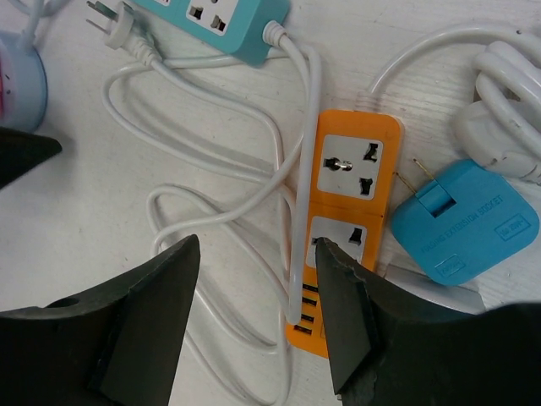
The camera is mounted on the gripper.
[request] If motion from the teal power strip at (x=232, y=25)'s position to the orange power strip at (x=357, y=144)'s position continued one more equal step, would it end up to the left or right of the orange power strip at (x=357, y=144)?
A. right
B. left
[reply] A
[request] If I tell you to grab whichever is farther right in the image, which do you take, the orange power strip at (x=357, y=144) or the teal power strip at (x=232, y=25)?
A. the teal power strip
B. the orange power strip
[reply] B
